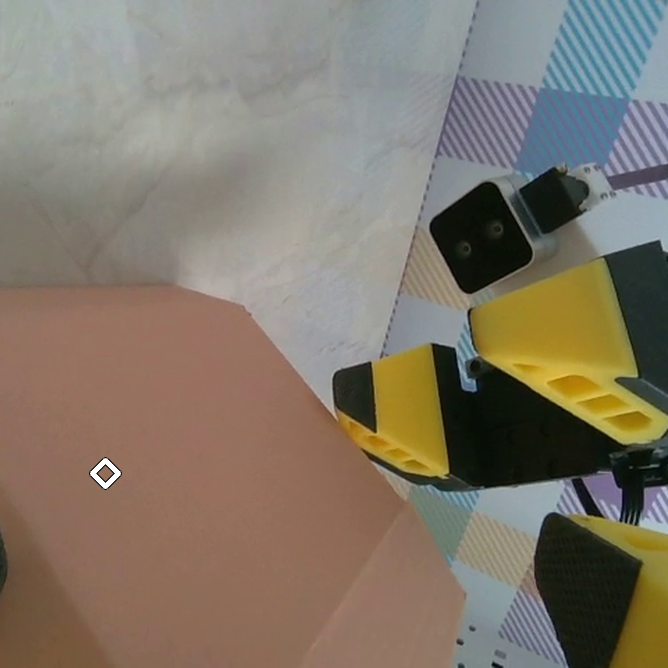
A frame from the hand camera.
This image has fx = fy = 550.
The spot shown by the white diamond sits 44 millimeters from the gripper's fingertips.
